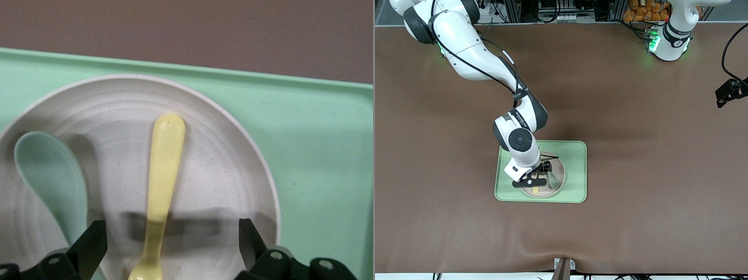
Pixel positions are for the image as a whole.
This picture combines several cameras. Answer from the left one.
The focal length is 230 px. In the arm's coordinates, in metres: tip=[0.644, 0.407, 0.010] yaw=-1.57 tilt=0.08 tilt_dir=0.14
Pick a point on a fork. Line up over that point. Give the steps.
Fork: pixel (160, 192)
Spot straight below the gripper: (173, 220)
Error right in the image: about -0.008 m
Error up in the image: about 0.025 m
Image right, in the arm's axes = (cos(yaw), sin(yaw)) = (cos(-1.57), sin(-1.57)) = (0.001, -1.000)
Image up, in the arm's axes = (-sin(yaw), cos(yaw)) = (1.000, 0.001)
Move = error right * image right + error up * image up = -0.008 * (0.001, -1.000) + 0.025 * (1.000, 0.001) = (0.025, 0.008) m
New position = tip + move = (0.644, 0.407) + (0.025, 0.008) = (0.669, 0.415) m
Length of the move = sqrt(0.025^2 + 0.008^2) = 0.026 m
Already lined up (within 0.02 m)? 0.026 >= 0.02, so no
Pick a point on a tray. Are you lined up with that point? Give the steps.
Tray: pixel (326, 152)
Spot straight below the gripper: (173, 220)
Error right in the image: about 0.116 m
Error up in the image: about 0.049 m
Image right, in the arm's axes = (cos(yaw), sin(yaw)) = (cos(-1.57), sin(-1.57)) = (0.001, -1.000)
Image up, in the arm's axes = (-sin(yaw), cos(yaw)) = (1.000, 0.001)
Move = error right * image right + error up * image up = 0.116 * (0.001, -1.000) + 0.049 * (1.000, 0.001) = (0.049, -0.116) m
New position = tip + move = (0.644, 0.407) + (0.049, -0.116) = (0.693, 0.291) m
Length of the move = sqrt(0.049^2 + (-0.116)^2) = 0.126 m
Lined up (within 0.02 m)? 0.126 >= 0.02, so no
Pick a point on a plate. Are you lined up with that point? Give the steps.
Plate: pixel (233, 181)
Spot straight below the gripper: (173, 220)
Error right in the image: about 0.045 m
Error up in the image: about 0.029 m
Image right, in the arm's axes = (cos(yaw), sin(yaw)) = (cos(-1.57), sin(-1.57)) = (0.001, -1.000)
Image up, in the arm's axes = (-sin(yaw), cos(yaw)) = (1.000, 0.001)
Move = error right * image right + error up * image up = 0.045 * (0.001, -1.000) + 0.029 * (1.000, 0.001) = (0.029, -0.045) m
New position = tip + move = (0.644, 0.407) + (0.029, -0.045) = (0.673, 0.362) m
Length of the move = sqrt(0.029^2 + (-0.045)^2) = 0.054 m
Lined up (within 0.02 m)? 0.054 >= 0.02, so no
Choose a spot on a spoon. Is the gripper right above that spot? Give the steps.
Spoon: pixel (50, 175)
Spot straight below the gripper: (173, 220)
Error right in the image: about -0.078 m
Error up in the image: about 0.040 m
Image right, in the arm's axes = (cos(yaw), sin(yaw)) = (cos(-1.57), sin(-1.57)) = (0.001, -1.000)
Image up, in the arm's axes = (-sin(yaw), cos(yaw)) = (1.000, 0.001)
Move = error right * image right + error up * image up = -0.078 * (0.001, -1.000) + 0.040 * (1.000, 0.001) = (0.040, 0.078) m
New position = tip + move = (0.644, 0.407) + (0.040, 0.078) = (0.684, 0.485) m
Length of the move = sqrt(0.040^2 + 0.078^2) = 0.088 m
Lined up (within 0.02 m)? 0.088 >= 0.02, so no
